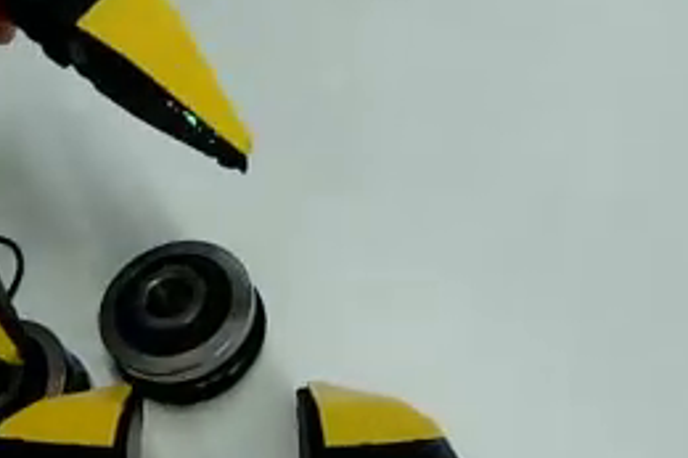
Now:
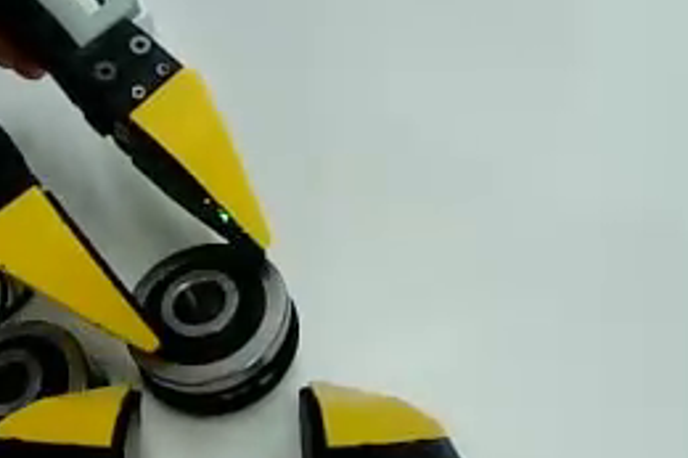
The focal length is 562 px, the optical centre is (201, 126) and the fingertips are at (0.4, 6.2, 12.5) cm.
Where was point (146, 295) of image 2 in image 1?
[118, 291]
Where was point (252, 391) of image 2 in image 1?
[224, 379]
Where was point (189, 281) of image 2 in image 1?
[159, 278]
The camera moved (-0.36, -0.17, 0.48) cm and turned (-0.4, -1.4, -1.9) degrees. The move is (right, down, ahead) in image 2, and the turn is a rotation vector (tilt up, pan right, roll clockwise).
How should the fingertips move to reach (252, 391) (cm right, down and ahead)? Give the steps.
Same point in image 1: (224, 379)
Lens distortion: too large to triangulate
Depth by eye ≈ 11.9 cm
Right of the camera ≈ 1.2 cm
Down from the camera ≈ 6.1 cm
Offset = (right, down, depth) − fingertips = (1.2, 6.1, 11.9) − (0.4, 6.2, 12.5) = (0.8, -0.1, -0.6) cm
Would closing now pinch that exact spot? yes
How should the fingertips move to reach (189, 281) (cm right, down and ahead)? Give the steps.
Same point in image 1: (159, 278)
Lens distortion: too large to triangulate
Depth by eye ≈ 13.5 cm
Right of the camera = (x − centre x) × depth ÷ focal length = (189 − 201) × 13.5 ÷ 562 = -0.3 cm
Down from the camera = (y − centre y) × depth ÷ focal length = (281 − 126) × 13.5 ÷ 562 = 3.7 cm
Offset = (right, down, depth) − fingertips = (-0.3, 3.7, 13.5) − (0.4, 6.2, 12.5) = (-0.7, -2.5, 1.0) cm
Would closing now pinch that exact spot? no
